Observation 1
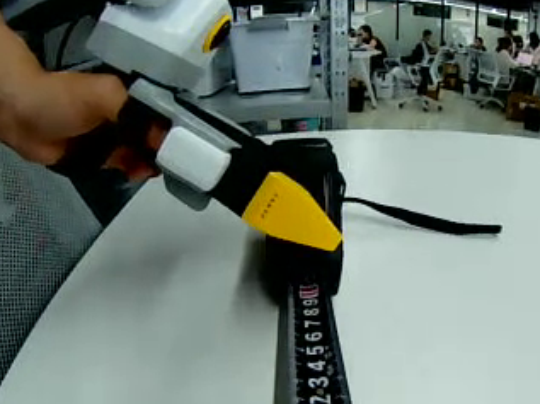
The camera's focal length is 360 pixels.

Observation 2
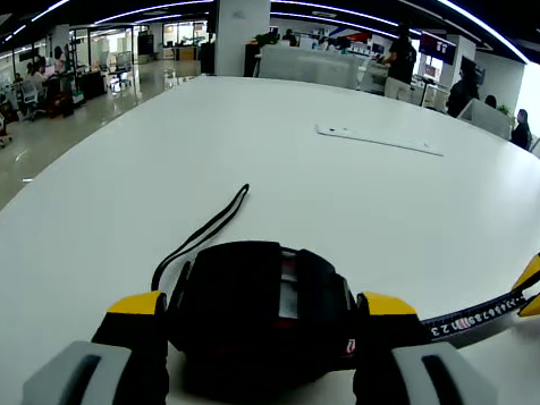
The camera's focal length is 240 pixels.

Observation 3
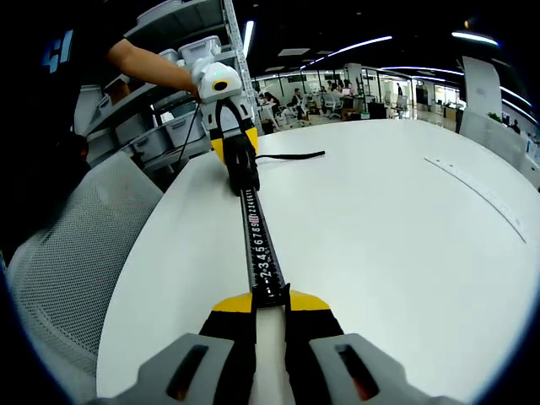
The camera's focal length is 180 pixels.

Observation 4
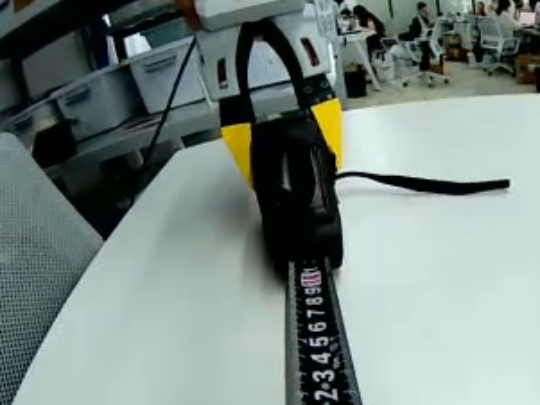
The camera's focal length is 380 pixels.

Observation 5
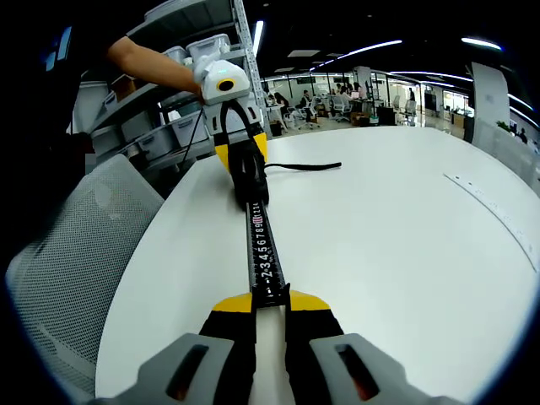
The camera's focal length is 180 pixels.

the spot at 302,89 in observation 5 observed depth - 502.2 cm.
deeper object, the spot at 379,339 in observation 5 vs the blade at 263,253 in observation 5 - The blade at 263,253 in observation 5.
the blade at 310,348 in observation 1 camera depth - 14.0 cm.
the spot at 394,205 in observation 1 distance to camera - 32.1 cm.
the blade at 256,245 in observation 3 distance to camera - 16.5 cm.
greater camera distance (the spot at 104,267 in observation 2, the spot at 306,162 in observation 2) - The spot at 306,162 in observation 2.
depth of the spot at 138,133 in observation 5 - 169.2 cm.
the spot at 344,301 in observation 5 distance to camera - 11.6 cm.
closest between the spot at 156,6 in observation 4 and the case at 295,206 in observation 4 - The case at 295,206 in observation 4.
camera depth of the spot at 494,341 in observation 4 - 14.3 cm.
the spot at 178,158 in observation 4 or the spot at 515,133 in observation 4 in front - The spot at 515,133 in observation 4.
